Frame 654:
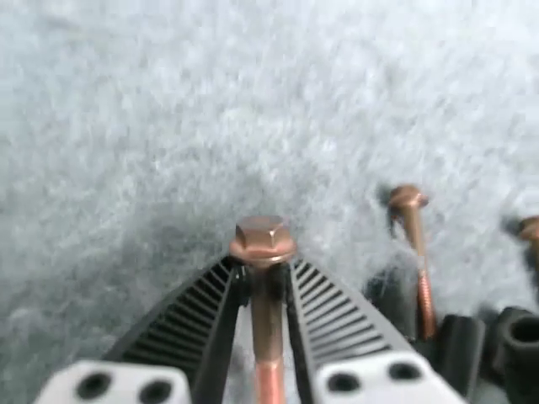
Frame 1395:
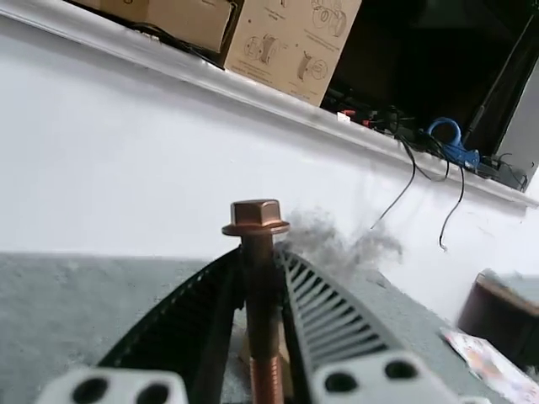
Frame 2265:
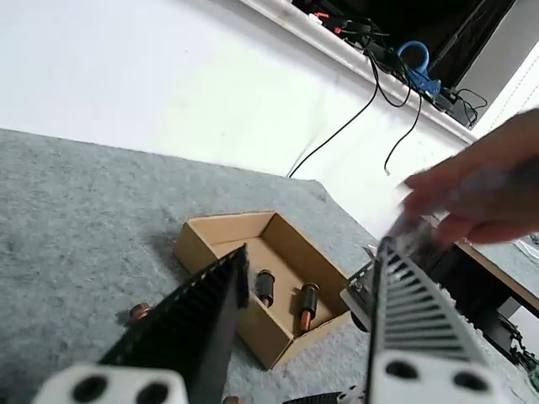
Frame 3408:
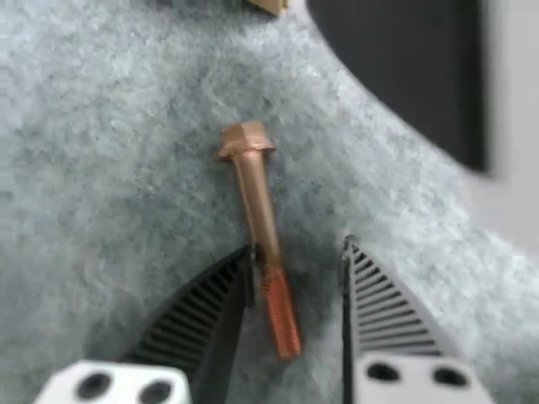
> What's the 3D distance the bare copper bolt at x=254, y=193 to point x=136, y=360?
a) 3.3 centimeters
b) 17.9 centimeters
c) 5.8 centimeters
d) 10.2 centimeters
c)
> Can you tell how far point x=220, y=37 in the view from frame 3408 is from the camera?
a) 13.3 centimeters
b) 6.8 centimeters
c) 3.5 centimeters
a)
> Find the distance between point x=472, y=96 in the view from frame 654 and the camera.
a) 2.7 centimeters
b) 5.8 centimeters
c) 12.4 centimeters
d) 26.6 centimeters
d)
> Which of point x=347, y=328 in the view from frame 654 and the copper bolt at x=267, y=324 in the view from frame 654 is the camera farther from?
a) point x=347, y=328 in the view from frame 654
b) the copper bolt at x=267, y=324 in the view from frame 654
b)
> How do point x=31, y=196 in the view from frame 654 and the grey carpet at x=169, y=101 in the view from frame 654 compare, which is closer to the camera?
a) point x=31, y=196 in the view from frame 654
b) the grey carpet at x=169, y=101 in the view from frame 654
a)
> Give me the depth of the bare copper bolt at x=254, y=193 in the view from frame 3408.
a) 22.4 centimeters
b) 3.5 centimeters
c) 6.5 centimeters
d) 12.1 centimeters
d)
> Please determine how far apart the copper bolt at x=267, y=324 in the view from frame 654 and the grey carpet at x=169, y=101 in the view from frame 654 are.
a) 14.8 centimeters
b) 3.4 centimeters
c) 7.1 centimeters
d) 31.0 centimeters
a)
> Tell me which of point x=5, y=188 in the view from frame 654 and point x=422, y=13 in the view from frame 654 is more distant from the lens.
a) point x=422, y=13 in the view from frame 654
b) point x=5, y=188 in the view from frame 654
a)
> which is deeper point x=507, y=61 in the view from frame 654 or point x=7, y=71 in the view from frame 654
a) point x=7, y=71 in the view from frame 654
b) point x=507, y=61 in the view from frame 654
b)
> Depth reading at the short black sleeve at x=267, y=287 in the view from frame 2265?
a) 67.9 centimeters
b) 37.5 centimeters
b)
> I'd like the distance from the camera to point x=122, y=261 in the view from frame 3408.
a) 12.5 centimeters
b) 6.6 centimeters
a)
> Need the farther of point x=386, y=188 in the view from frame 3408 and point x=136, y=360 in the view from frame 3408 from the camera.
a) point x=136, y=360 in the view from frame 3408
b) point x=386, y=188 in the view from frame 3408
b)
